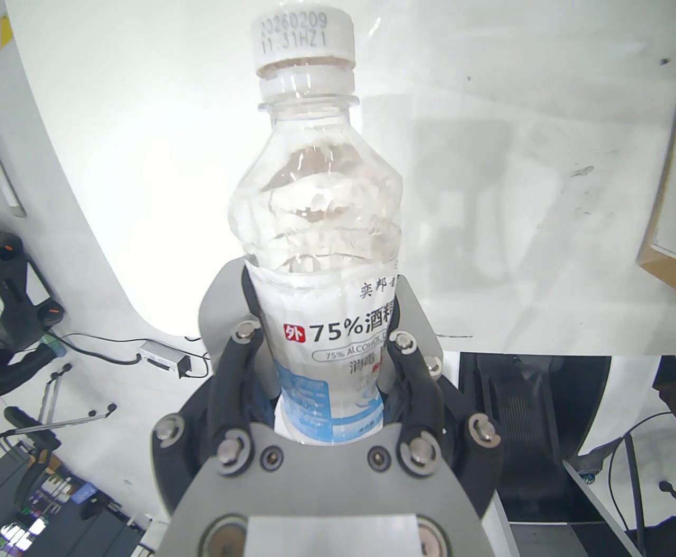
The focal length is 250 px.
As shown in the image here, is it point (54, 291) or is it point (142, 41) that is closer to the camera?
point (142, 41)

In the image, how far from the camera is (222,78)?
0.414 ft

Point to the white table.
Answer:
(501, 131)

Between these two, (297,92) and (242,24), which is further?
(242,24)

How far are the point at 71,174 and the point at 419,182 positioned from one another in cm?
25.3

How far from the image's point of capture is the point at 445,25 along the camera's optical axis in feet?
0.317

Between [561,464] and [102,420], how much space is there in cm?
296.7

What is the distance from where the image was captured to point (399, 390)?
8.5 centimetres

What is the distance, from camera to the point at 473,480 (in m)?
0.061

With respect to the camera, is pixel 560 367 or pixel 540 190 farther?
pixel 560 367

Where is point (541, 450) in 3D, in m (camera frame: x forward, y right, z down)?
(0.556, 0.505, 0.405)

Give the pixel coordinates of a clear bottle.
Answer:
[317,221]

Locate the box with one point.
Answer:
(658, 238)

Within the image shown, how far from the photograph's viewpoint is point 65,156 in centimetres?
17.3

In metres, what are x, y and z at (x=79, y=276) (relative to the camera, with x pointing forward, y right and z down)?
(1.235, -1.293, -0.023)

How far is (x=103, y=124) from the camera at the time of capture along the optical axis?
15.4 cm

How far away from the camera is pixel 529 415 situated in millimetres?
576

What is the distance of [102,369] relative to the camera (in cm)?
164.2

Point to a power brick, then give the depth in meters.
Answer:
(164, 355), 1.256 meters

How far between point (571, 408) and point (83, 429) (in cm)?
349.2

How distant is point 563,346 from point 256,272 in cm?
20.4
